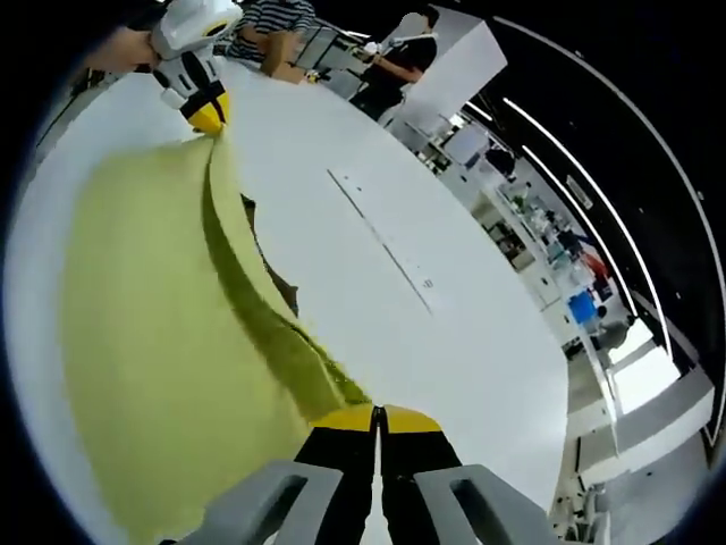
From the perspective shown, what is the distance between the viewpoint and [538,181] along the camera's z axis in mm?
4540

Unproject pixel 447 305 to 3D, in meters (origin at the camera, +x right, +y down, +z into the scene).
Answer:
(0.105, 0.018, 0.335)

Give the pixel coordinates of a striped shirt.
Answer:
[272, 13]

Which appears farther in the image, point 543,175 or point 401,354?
point 543,175

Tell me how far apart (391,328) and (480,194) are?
6.892ft

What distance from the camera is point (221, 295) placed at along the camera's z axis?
0.509ft

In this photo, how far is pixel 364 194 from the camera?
38.5 cm

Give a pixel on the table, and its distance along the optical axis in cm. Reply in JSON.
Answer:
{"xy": [340, 261], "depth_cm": 25.9}

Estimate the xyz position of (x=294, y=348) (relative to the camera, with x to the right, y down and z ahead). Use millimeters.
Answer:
(-56, 38, 158)

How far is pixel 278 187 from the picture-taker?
268mm

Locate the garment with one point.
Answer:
(146, 342)

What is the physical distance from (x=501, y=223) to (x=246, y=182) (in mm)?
4666

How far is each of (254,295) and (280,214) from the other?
0.123 m

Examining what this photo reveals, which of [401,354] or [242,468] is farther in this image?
[401,354]

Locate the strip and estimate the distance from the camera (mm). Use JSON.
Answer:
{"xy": [385, 242], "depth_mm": 333}

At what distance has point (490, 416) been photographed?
25.7 centimetres

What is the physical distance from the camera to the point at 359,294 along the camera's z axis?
0.246 metres

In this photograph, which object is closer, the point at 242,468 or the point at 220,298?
the point at 242,468

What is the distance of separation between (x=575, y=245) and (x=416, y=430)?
6022 millimetres

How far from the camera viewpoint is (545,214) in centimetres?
424.0

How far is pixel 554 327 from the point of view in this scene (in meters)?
1.663
